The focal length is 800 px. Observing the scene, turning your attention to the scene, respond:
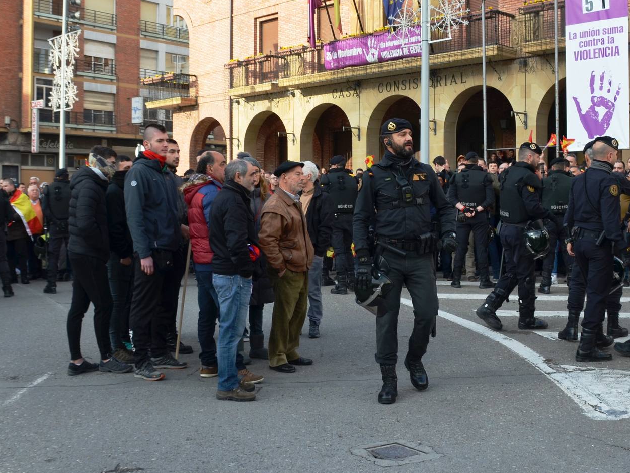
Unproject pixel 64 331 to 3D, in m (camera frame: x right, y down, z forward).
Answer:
(-3.04, 1.14, 9.82)

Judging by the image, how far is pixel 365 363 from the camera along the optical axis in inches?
302

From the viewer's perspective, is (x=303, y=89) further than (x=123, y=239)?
Yes

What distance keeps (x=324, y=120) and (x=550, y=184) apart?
1896 centimetres

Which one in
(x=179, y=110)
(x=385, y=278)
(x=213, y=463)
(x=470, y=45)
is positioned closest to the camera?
(x=213, y=463)

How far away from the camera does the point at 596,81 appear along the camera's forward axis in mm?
17897

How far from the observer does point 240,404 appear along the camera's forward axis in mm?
6233

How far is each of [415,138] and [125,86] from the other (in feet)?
89.9

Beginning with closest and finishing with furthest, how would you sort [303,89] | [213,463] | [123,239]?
[213,463], [123,239], [303,89]

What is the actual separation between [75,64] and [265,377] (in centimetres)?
4168

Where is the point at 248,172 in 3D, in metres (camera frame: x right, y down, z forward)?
(-0.55, -0.53, 6.61)

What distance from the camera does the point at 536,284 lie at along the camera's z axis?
13368mm

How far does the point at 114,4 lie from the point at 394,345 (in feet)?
149

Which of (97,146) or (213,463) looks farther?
(97,146)

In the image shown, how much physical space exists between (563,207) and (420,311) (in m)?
5.17

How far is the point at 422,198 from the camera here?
640cm

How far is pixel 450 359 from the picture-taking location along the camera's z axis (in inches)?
300

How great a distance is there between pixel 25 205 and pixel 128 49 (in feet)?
114

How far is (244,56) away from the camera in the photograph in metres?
29.7

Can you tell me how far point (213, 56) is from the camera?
3093 cm

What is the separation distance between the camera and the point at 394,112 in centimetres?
2719

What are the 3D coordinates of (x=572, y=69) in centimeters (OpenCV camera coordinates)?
(594, -385, 1821)
